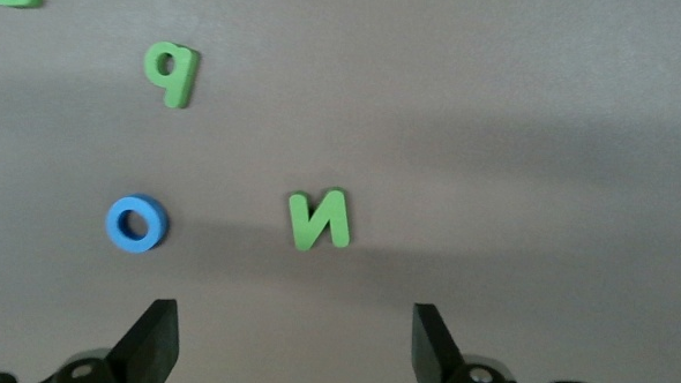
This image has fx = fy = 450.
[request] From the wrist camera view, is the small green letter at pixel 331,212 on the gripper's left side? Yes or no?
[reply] no
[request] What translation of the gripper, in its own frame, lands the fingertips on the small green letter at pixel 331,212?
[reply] right by 1.5 cm, then up by 2.7 cm, then forward by 7.8 cm
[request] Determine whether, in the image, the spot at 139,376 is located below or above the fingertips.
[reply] below
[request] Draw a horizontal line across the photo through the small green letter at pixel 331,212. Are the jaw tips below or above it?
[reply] below
